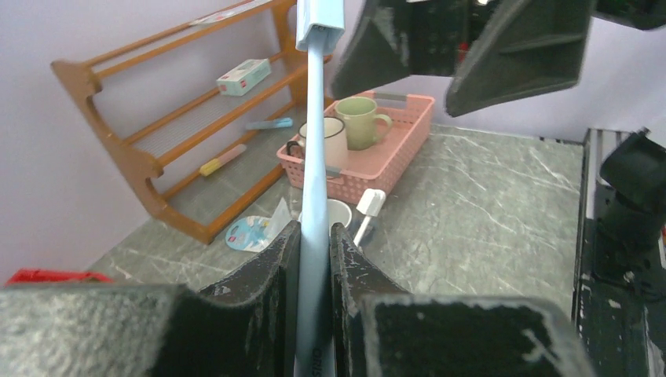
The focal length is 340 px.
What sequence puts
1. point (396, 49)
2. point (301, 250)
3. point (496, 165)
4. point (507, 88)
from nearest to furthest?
point (301, 250) < point (507, 88) < point (396, 49) < point (496, 165)

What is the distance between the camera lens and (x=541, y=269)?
457 millimetres

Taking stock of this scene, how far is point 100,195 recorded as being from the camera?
0.584 m

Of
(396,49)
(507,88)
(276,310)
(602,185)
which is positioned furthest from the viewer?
(602,185)

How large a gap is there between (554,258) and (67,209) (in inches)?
29.39

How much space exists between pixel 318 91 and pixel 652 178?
17.03 inches

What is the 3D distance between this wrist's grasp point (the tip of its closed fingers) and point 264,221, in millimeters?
474

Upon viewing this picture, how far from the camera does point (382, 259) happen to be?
1.667 feet

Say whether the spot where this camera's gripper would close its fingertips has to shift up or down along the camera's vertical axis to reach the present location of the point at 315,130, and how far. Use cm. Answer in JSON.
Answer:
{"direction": "up", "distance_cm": 4.4}

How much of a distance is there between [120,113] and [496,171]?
2.226 ft

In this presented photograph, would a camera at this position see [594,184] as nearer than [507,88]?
No

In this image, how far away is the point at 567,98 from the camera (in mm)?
661

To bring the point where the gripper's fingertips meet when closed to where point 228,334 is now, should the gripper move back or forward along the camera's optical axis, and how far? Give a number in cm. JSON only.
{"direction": "back", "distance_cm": 10.2}

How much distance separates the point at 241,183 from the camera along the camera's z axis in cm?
71.1

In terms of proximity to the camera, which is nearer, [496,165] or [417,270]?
[417,270]

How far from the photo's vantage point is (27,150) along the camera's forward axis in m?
0.485

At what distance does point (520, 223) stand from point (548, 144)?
0.789ft

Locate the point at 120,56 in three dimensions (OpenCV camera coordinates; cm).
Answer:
(-34.1, -21.5, 54.0)

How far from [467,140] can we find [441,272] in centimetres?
35.1

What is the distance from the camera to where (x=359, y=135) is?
0.706 meters

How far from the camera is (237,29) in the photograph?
2.478ft

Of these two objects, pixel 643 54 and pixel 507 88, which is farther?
pixel 643 54

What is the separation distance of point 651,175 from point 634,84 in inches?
12.91

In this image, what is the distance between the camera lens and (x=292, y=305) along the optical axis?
0.100 metres

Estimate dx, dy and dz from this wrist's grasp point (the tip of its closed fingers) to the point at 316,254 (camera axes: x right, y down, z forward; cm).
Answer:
(0.1, 0.5, -2.9)

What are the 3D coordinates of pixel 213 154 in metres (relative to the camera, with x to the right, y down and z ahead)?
(-0.270, -0.083, 0.770)

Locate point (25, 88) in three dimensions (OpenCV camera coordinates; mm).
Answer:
(-427, -143, 468)
